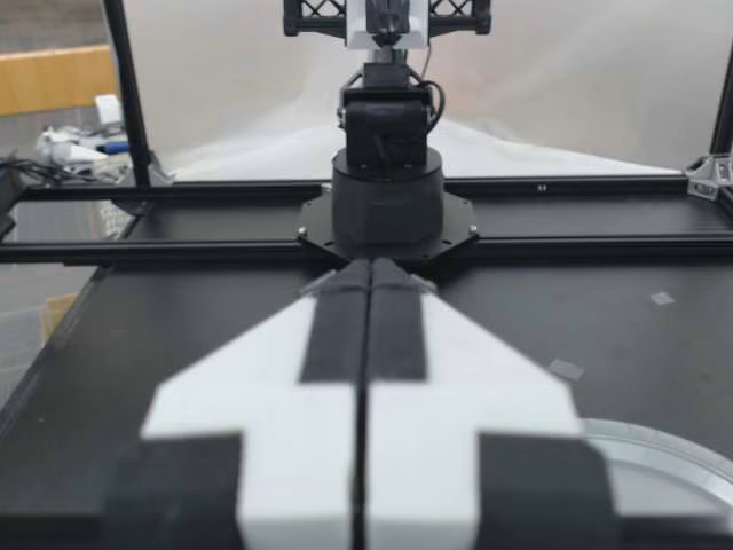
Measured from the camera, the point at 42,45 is 4345 millimetres away.
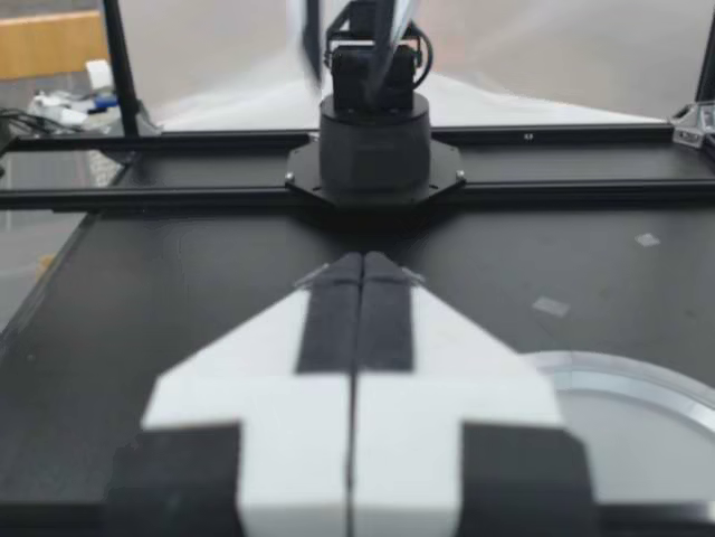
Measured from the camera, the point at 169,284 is 661 millimetres away.
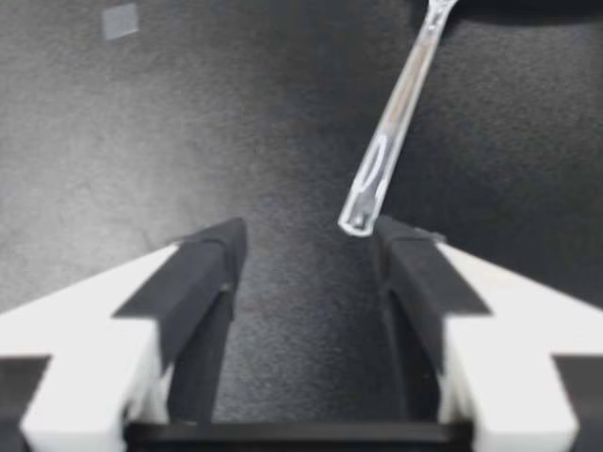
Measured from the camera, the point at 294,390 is 279 millimetres away.
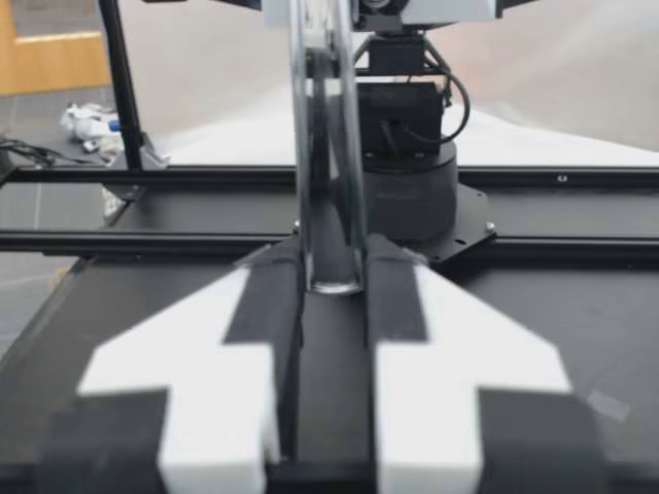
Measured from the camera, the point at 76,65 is 3384 millimetres away.
